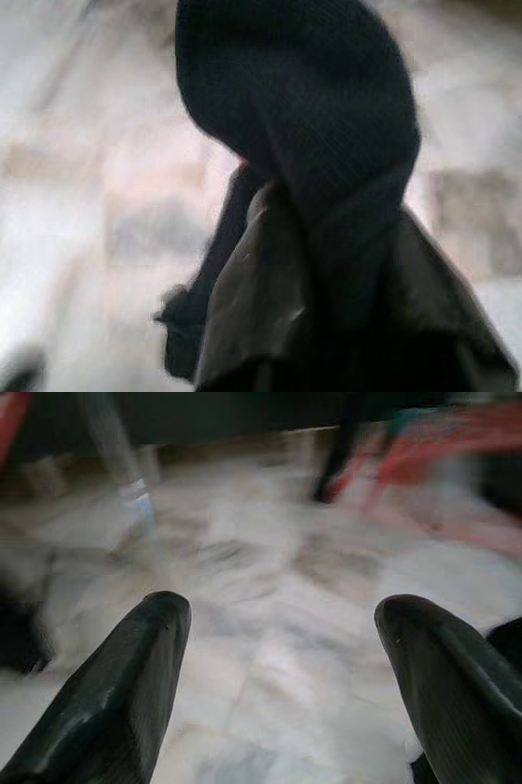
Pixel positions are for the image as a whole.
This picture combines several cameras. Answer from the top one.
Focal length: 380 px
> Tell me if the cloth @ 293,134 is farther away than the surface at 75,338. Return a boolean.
False
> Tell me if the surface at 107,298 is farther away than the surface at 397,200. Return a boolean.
True
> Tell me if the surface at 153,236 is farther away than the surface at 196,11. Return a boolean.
True
